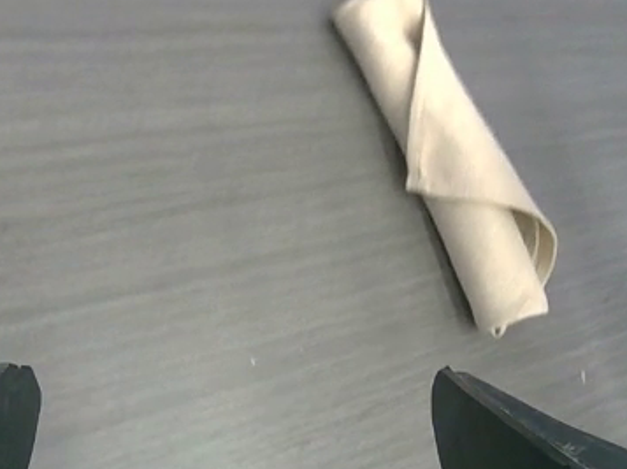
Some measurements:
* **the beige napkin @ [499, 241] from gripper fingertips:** 0.35 m
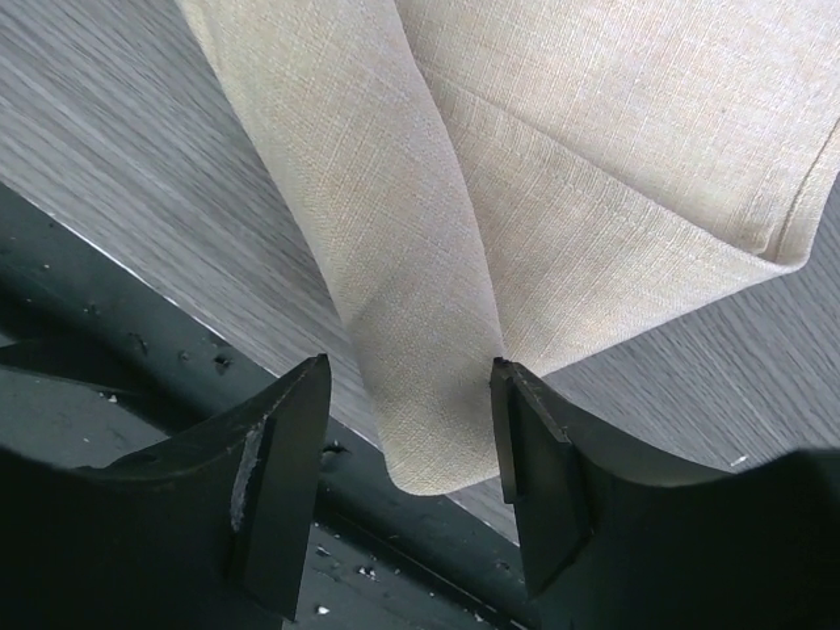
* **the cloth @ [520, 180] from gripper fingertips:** 0.07 m
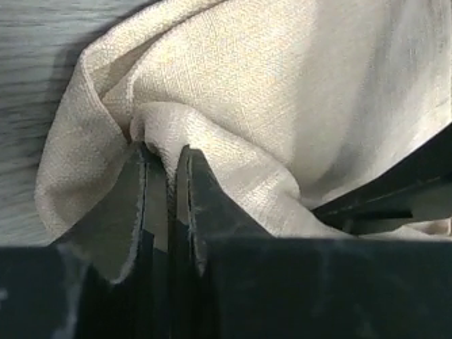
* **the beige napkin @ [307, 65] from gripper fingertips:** 0.07 m
